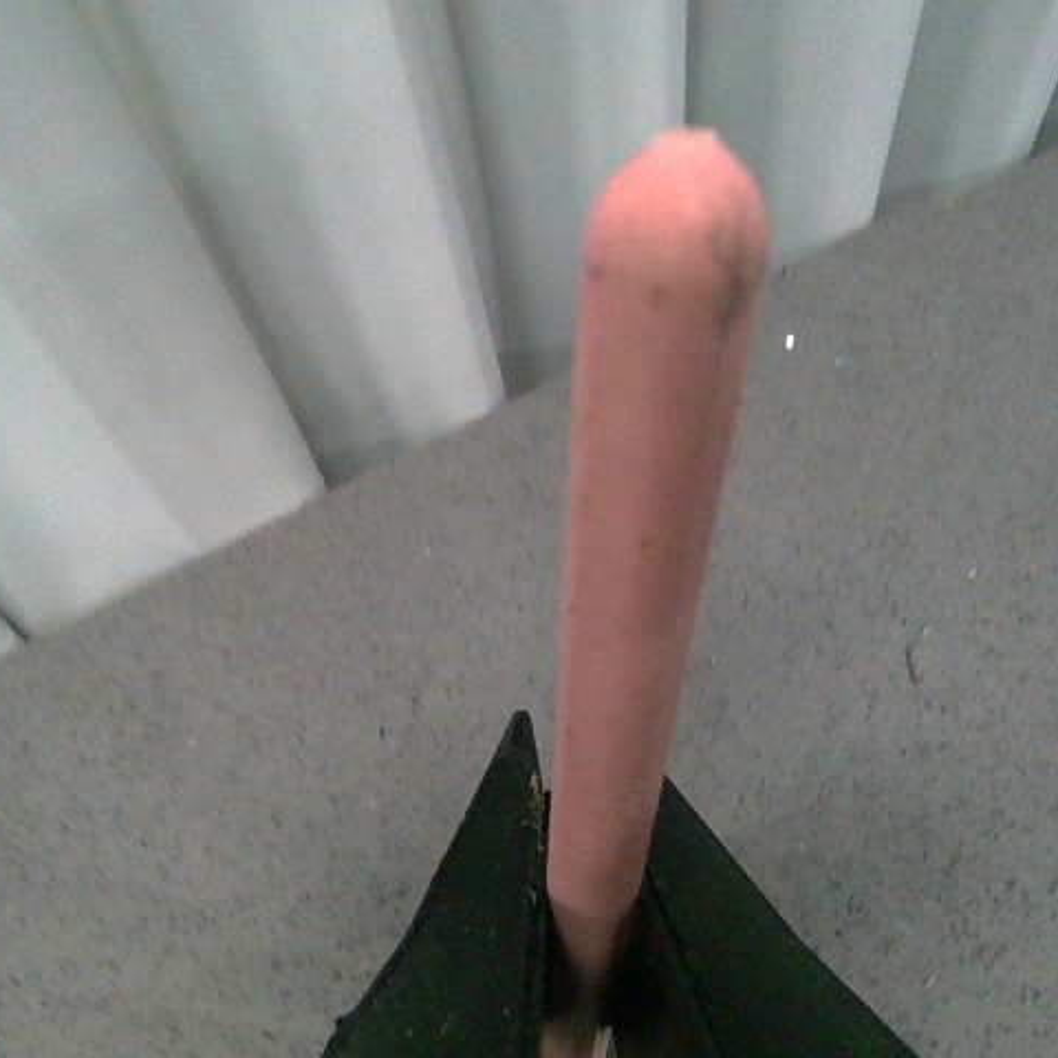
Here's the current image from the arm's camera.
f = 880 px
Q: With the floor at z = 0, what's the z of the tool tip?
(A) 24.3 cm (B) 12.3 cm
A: (A) 24.3 cm
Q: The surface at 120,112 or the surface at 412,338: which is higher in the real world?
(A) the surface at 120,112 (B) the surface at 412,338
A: (A) the surface at 120,112
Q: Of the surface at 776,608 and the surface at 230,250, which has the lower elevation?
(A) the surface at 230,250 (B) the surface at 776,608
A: (B) the surface at 776,608
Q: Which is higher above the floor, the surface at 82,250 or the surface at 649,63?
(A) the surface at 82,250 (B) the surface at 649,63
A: (A) the surface at 82,250
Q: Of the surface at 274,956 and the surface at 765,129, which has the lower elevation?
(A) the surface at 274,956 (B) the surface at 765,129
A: (A) the surface at 274,956
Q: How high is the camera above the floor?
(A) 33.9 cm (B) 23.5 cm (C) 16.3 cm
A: (A) 33.9 cm
